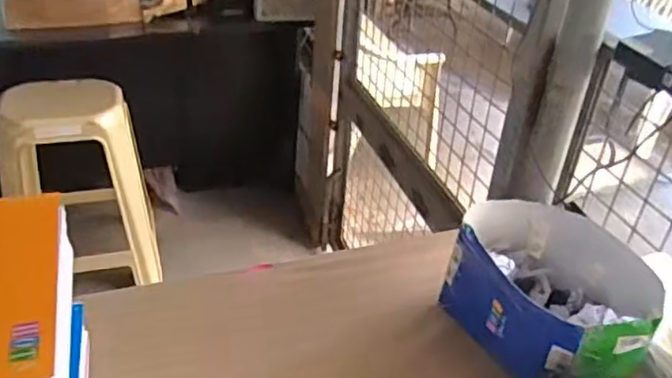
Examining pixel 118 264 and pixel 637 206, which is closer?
pixel 637 206

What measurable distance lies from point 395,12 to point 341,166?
2.404ft

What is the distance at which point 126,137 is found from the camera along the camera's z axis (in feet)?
7.114

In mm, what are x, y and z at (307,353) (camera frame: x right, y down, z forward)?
(-41, 235, 902)

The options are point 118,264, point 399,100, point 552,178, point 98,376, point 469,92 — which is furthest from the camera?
point 118,264

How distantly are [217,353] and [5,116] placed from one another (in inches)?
59.32

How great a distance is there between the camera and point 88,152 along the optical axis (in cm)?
219.1

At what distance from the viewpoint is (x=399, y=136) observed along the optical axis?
1.836m

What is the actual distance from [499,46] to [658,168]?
406 mm

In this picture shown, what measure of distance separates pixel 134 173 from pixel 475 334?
1.678 metres

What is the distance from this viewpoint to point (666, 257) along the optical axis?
0.992 meters

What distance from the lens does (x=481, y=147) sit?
4.560ft

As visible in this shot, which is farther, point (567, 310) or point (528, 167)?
point (528, 167)

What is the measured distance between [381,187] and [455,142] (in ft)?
1.933

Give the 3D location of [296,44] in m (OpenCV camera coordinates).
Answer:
(-0.177, -0.641, 2.827)

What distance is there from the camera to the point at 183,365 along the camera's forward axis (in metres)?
0.871

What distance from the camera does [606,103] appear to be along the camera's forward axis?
1.104 meters

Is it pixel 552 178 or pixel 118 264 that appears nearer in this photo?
pixel 552 178

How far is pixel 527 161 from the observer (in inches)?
46.65

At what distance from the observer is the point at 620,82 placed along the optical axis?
3.510 ft

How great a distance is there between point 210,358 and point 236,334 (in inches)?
1.94

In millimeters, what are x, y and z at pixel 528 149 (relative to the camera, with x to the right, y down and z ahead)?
(359, -74, 1176)

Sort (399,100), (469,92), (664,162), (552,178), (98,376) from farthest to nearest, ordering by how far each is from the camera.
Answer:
1. (399,100)
2. (469,92)
3. (552,178)
4. (664,162)
5. (98,376)
